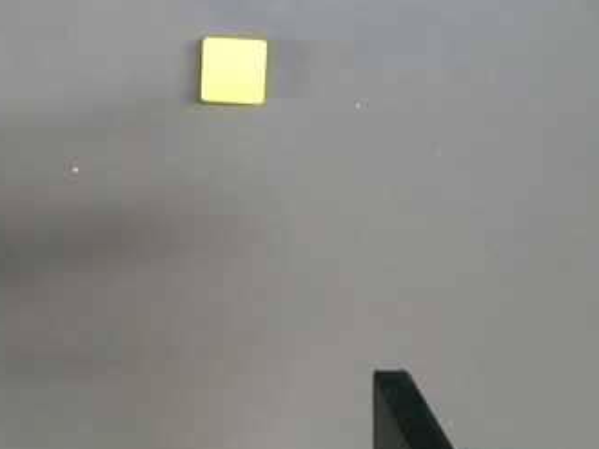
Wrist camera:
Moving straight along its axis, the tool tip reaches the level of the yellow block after sixteen inches.
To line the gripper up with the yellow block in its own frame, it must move three inches up.
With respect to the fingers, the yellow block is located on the right.
